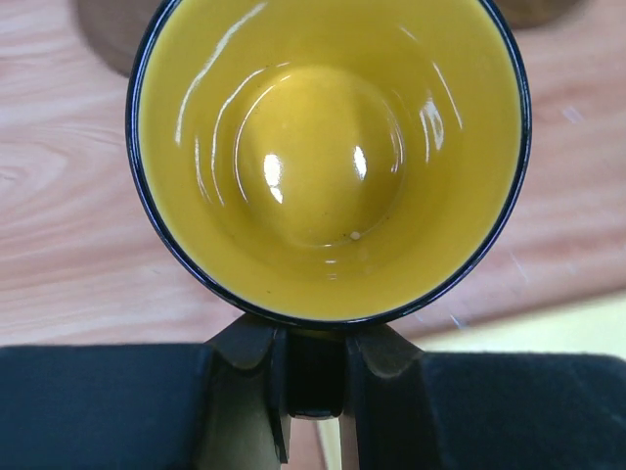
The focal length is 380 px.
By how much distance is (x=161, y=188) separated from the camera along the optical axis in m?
0.09

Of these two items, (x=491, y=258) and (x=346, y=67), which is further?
(x=491, y=258)

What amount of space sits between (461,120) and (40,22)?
11.87 inches

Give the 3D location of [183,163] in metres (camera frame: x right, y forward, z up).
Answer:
(-0.036, 0.101, 0.020)

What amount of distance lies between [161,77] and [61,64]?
0.23 m

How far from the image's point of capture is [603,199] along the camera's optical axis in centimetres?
24.9

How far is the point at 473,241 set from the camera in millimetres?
92

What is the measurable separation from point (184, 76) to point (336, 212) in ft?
0.20

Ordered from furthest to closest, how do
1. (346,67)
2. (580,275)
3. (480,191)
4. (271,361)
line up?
(580,275) > (346,67) > (480,191) > (271,361)

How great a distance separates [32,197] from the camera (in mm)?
252

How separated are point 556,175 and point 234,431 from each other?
0.27 m

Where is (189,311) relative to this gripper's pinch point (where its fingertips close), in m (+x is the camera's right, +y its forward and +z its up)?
(-0.083, 0.097, -0.029)

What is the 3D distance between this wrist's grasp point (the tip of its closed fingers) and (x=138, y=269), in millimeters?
154

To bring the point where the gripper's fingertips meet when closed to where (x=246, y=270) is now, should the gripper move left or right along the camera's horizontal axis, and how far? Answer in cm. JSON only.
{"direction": "left", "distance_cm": 1.8}

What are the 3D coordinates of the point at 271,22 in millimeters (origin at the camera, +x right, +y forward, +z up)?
(-13, 105, 60)

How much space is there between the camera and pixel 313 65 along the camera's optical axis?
0.410 ft

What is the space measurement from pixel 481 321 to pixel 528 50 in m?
0.18

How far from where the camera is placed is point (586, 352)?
9.42 inches

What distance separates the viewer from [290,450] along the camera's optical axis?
0.24 meters

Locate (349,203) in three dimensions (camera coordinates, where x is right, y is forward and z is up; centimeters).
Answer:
(1.0, 13.1, 1.2)

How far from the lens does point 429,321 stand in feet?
0.80

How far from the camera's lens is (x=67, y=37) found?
0.26 meters

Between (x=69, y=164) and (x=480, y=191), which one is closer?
(x=480, y=191)

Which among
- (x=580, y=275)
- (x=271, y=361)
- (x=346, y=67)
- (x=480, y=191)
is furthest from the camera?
(x=580, y=275)

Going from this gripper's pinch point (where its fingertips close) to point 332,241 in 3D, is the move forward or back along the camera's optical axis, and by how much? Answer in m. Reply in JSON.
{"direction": "back", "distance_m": 0.018}

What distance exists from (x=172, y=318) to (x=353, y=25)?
0.677 ft

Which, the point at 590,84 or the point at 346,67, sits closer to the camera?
the point at 346,67
